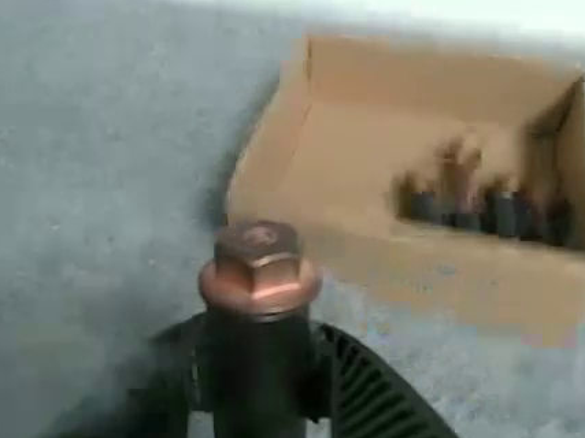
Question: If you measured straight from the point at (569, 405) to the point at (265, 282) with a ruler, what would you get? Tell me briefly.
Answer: I'd say 0.198 metres.

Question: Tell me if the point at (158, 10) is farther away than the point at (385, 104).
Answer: yes

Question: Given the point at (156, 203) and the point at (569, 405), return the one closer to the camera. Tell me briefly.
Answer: Looks like the point at (569, 405).

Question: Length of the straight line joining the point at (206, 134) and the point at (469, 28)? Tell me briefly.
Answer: About 0.225 metres apart.

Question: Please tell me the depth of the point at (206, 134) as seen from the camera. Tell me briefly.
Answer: The point at (206, 134) sits about 0.374 metres away.

